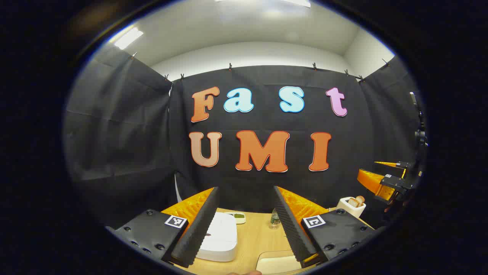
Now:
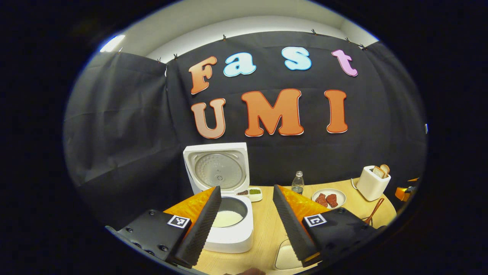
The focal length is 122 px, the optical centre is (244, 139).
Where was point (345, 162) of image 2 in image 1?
[325, 196]
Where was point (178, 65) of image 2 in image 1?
[183, 87]
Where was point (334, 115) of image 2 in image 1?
[317, 155]
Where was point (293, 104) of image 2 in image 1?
[281, 146]
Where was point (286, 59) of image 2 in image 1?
[281, 100]
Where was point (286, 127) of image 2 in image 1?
[272, 165]
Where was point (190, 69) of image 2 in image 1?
[193, 95]
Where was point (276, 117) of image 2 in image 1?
[265, 156]
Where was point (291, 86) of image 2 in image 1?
[281, 129]
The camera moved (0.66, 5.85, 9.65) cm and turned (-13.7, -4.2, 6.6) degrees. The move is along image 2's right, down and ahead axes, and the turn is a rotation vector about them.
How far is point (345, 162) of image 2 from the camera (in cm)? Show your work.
Match in image 1: (325, 196)
Lens distortion: too large to triangulate
Depth by eye ≈ 55.0 cm
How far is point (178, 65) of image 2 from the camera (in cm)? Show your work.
Match in image 1: (183, 87)
Lens distortion: too large to triangulate
Depth by eye ≈ 92.0 cm
